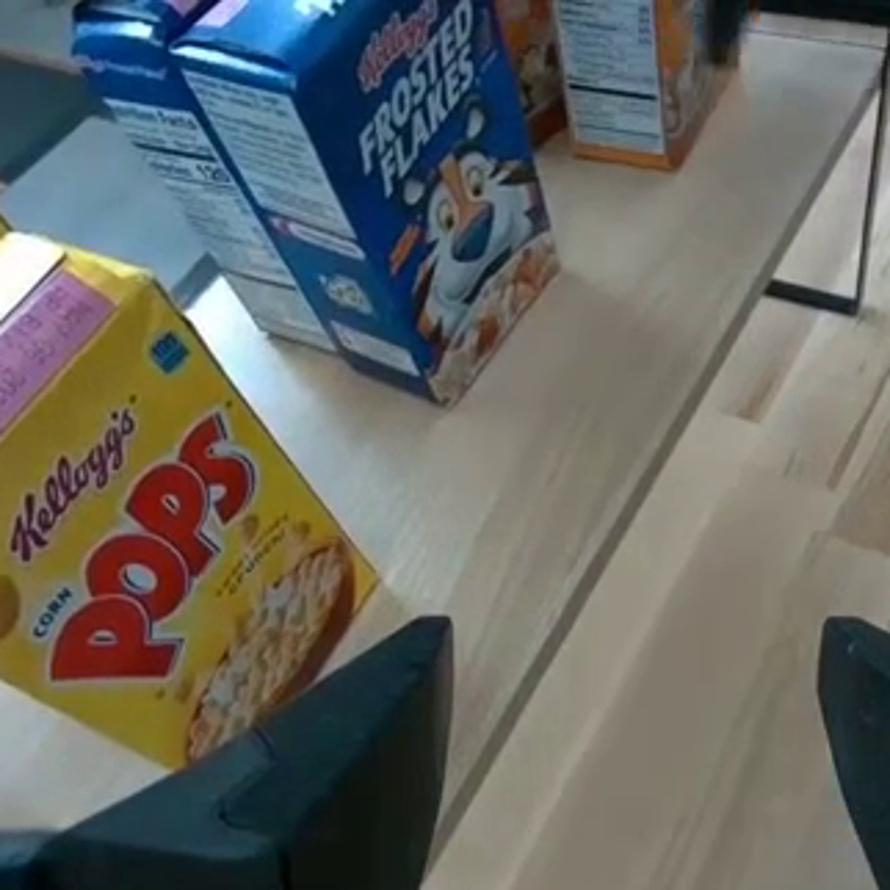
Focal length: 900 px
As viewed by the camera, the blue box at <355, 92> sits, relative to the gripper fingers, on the left.
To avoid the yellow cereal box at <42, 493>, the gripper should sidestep right.
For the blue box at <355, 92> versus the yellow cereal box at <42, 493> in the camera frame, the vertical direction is up.
